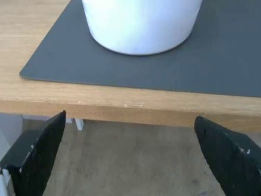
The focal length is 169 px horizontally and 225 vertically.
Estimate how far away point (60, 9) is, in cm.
37.0
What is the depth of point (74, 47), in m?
0.279
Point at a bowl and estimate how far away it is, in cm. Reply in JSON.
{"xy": [141, 25], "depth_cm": 21.8}
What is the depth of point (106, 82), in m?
0.228
